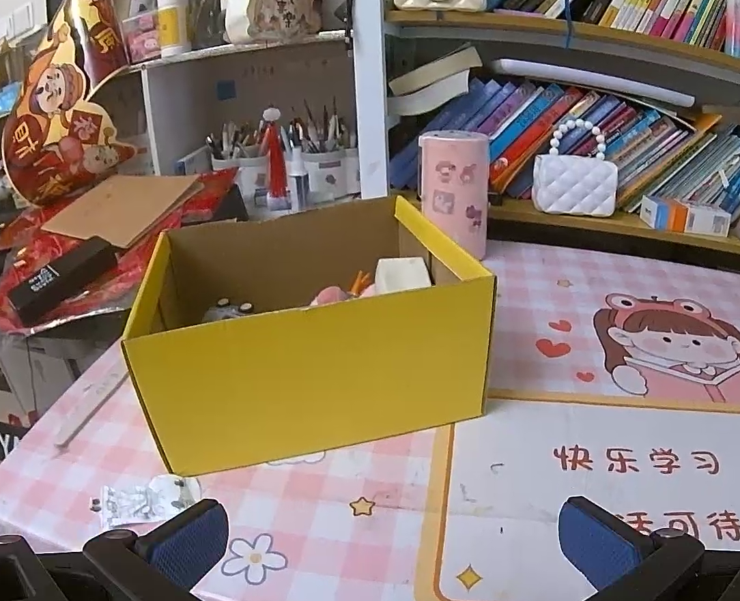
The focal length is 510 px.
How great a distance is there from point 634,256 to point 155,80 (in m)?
0.885

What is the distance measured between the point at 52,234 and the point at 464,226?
0.667 m

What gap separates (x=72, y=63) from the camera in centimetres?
73.3

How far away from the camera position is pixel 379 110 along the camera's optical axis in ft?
2.290

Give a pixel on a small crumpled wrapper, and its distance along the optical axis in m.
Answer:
(138,501), 0.314 m

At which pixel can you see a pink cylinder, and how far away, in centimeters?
[454,192], 61.3 centimeters

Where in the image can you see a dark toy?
(227,310)

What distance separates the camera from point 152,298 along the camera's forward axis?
0.371 metres

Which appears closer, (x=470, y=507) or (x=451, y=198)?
(x=470, y=507)

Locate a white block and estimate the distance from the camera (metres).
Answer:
[403, 274], 0.440 metres

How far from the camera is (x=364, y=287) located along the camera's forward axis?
0.503 m

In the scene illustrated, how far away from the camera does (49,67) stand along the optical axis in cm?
73.1

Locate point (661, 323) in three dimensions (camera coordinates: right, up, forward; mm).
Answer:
(331, -17, 515)

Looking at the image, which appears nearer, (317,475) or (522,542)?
(522,542)

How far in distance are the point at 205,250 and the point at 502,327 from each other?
0.312 metres

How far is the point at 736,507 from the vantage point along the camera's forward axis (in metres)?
0.275

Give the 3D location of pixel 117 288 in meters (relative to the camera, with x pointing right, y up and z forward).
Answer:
(-0.325, 0.024, 0.601)

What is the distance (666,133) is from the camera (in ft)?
2.238

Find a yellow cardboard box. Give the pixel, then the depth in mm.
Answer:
(312, 380), 333 mm

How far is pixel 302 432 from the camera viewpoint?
350 millimetres

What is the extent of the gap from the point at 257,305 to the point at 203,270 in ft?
0.224

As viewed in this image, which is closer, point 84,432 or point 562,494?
point 562,494
